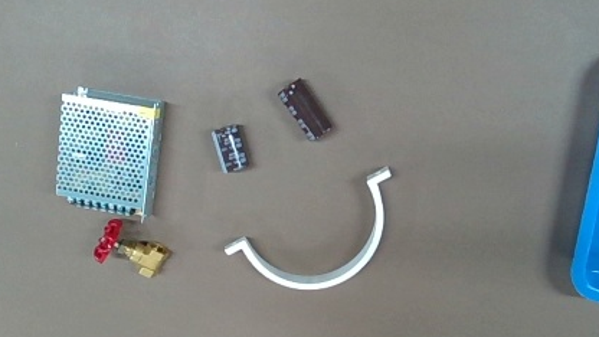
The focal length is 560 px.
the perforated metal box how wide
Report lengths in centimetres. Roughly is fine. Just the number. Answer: 10
